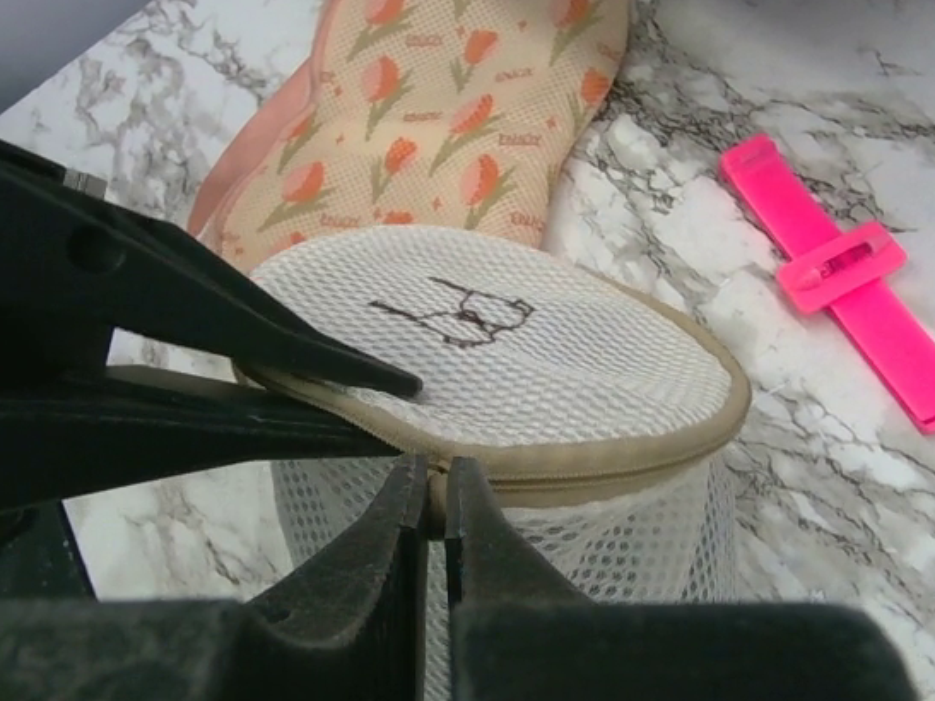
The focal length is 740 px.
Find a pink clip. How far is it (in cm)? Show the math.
Location: (833, 274)
Endpoints: (817, 311), (896, 243)
Size in pixels = sqrt((896 - 817)^2 + (311 - 243)^2) = 104 px
True size ≈ 4.5 cm
Depth = focal length * true size / size in pixels = 740 * 4.5 / 104 = 32.0 cm
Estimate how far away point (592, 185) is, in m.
0.388
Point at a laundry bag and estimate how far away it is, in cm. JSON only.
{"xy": [587, 390], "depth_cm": 18.4}
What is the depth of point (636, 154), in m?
0.387
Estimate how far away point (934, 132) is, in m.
0.346
